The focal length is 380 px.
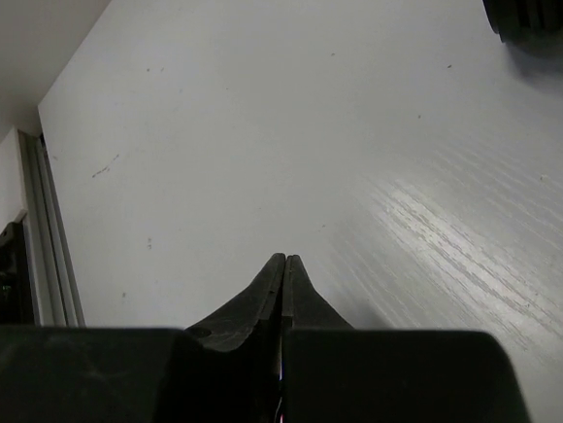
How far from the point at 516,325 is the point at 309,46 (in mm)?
199

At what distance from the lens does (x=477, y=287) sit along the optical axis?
0.141 metres

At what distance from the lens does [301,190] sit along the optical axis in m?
0.209

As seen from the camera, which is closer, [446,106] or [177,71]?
[446,106]

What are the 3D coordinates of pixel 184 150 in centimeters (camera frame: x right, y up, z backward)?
(-7.2, 4.6, -29.0)

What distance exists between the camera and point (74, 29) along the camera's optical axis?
19.89 inches

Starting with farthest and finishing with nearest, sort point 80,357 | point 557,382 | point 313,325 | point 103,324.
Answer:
point 103,324
point 557,382
point 313,325
point 80,357

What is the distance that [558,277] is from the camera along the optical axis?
0.126m

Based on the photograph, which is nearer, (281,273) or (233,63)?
(281,273)

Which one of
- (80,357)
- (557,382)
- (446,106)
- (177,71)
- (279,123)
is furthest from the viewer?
(177,71)

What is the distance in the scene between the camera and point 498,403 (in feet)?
0.094

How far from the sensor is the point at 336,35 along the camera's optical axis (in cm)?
23.4

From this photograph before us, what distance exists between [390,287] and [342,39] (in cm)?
15.4

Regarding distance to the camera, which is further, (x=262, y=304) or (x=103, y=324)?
(x=103, y=324)

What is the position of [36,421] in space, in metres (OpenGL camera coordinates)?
(-0.019, -0.016, -0.030)

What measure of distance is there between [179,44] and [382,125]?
245 mm

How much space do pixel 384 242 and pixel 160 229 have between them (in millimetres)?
168

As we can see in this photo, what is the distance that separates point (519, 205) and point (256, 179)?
0.464 feet

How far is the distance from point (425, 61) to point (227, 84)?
0.150 m

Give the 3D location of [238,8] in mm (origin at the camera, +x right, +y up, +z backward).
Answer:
(-35, 166, -314)

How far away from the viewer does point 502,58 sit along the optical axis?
0.542 feet

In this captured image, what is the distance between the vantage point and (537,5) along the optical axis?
0.129 meters

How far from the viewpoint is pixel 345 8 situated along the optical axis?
23.8 cm
